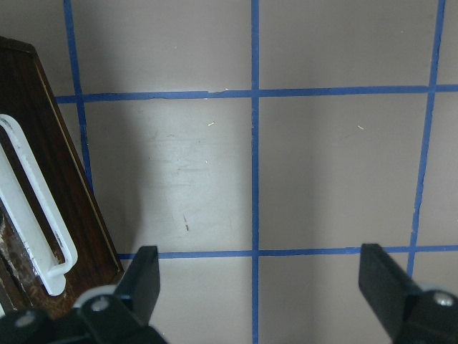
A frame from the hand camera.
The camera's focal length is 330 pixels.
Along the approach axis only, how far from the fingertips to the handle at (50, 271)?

0.146 m

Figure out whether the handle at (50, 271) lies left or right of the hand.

left

